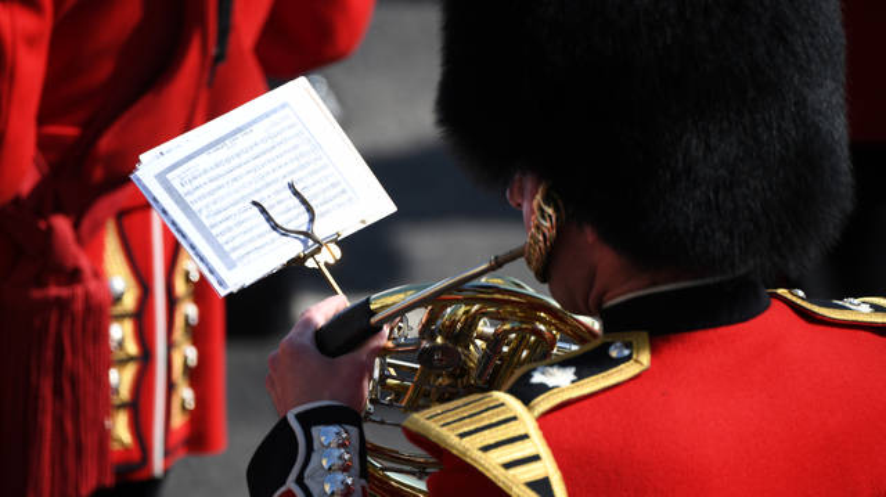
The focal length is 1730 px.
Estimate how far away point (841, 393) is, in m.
1.29
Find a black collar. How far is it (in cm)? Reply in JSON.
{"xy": [688, 308], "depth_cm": 128.8}
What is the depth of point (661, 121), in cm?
126.2
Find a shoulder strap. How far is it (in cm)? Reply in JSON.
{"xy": [582, 371], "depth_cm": 127.4}
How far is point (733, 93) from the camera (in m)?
1.26
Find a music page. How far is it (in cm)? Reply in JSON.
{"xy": [262, 175], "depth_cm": 142.0}
